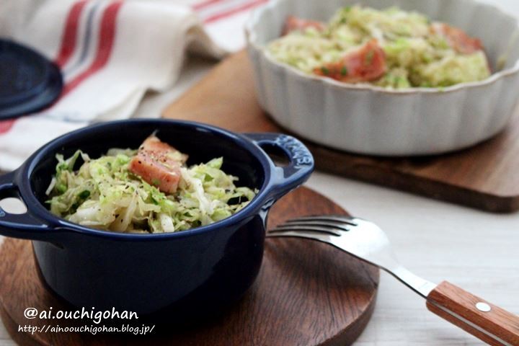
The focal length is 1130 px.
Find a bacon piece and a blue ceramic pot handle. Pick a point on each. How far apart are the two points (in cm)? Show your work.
Bacon piece: pixel (357, 65), depth ≈ 66.3 cm
Blue ceramic pot handle: pixel (294, 164), depth ≈ 53.0 cm
Difference in the image plane ≈ 7.2 cm
Depth difference = 66.3 − 53.0 = 13.3 cm
Distance = √(difference in the image plane² + depth difference²) = √(7.2² + 13.3²) = 15.1 cm
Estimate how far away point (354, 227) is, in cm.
55.3
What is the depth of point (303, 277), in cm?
54.5
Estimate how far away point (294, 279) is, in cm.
54.3
